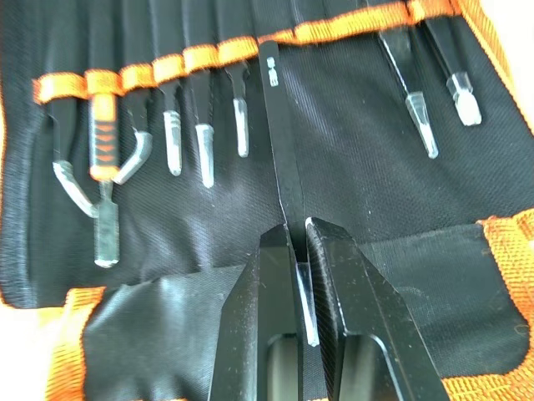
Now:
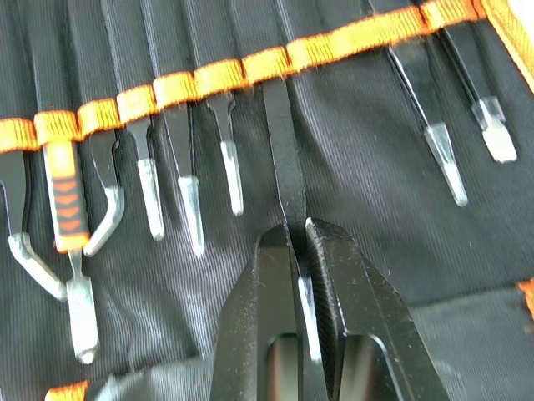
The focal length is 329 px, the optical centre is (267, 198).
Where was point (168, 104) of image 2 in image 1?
[195, 69]
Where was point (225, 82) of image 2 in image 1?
[243, 54]
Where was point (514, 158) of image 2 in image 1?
[479, 122]
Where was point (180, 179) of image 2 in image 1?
[198, 125]
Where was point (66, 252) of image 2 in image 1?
[99, 180]
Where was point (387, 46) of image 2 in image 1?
[377, 31]
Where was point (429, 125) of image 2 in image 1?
[409, 94]
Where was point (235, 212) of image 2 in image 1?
[241, 154]
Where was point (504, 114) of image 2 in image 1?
[472, 86]
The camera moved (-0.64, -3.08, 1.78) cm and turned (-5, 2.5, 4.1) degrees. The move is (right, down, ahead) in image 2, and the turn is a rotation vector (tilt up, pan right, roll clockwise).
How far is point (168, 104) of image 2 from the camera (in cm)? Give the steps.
In image 1: (195, 69)
Lens distortion: small
Without the rotation = (195, 69) rotated by (5, -2.5, -4.1) degrees = (166, 39)
Disparity in y = 39 − 104 = -65 px
Pixels from centre = 39 − 198 = -159 px
Depth = (focal length × move down − pixels from centre × move ahead) ÷ disparity = (329 × (-3.08) − (-159) × 1.78) ÷ (-65) = (-1013.32 − (-283.02)) ÷ (-65) = -730.3 ÷ (-65) = 11.2 cm
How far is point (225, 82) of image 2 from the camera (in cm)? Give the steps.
In image 1: (243, 54)
Lens distortion: small
Without the rotation = (243, 54) rotated by (5, -2.5, -4.1) degrees = (215, 20)
Disparity in y = 20 − 82 = -62 px
Pixels from centre = 20 − 198 = -178 px
Depth = (focal length × move down − pixels from centre × move ahead) ÷ disparity = (329 × (-3.08) − (-178) × 1.78) ÷ (-62) = (-1013.32 − (-316.84)) ÷ (-62) = -696.48 ÷ (-62) = 11.2 cm
